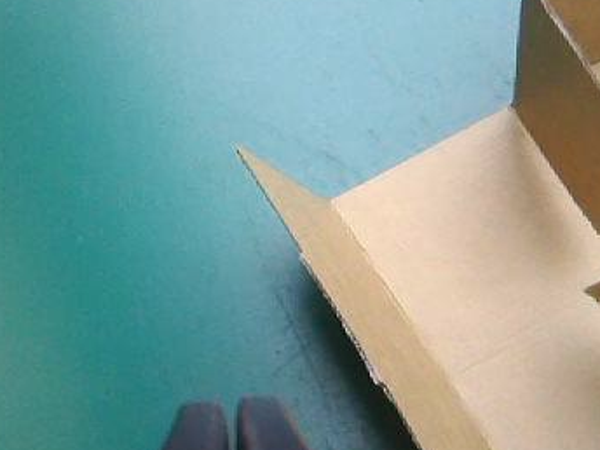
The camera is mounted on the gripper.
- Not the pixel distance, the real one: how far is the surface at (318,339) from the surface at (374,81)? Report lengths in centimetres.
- 14.6cm.
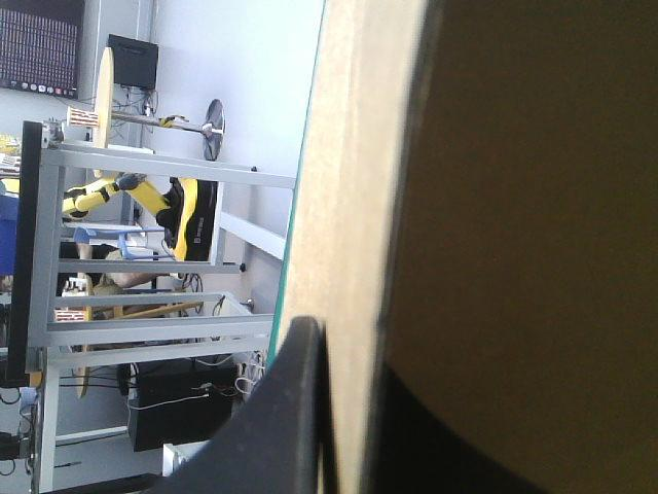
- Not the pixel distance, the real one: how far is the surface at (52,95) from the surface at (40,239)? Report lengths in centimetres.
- 338.1cm.
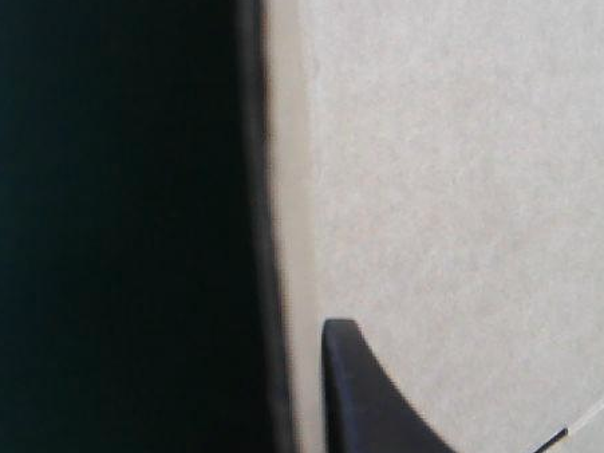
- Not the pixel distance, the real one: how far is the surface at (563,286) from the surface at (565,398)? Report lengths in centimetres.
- 4.2cm.
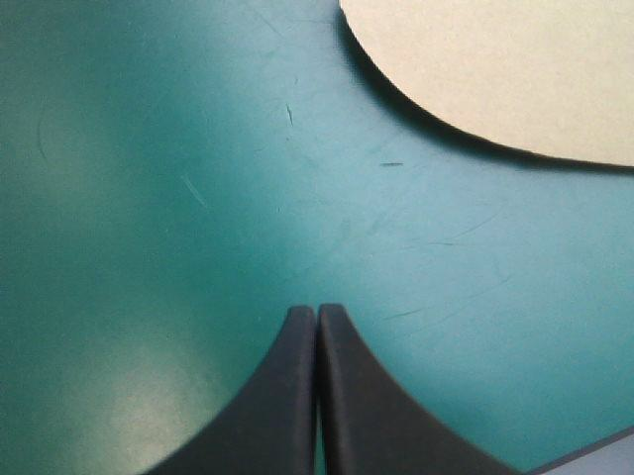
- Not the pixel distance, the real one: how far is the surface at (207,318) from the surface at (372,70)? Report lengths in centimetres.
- 11.2cm.
